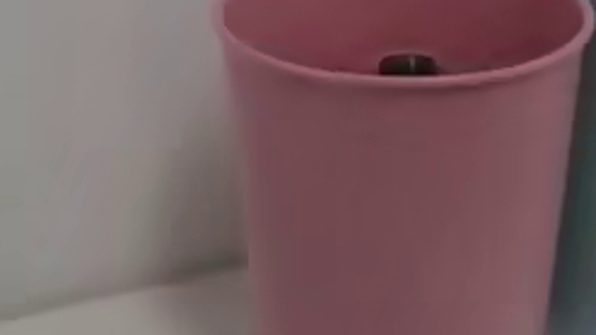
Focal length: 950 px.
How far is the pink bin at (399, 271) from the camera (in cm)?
43.0
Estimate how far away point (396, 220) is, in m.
0.39
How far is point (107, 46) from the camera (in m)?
0.55
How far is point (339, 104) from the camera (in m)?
0.37
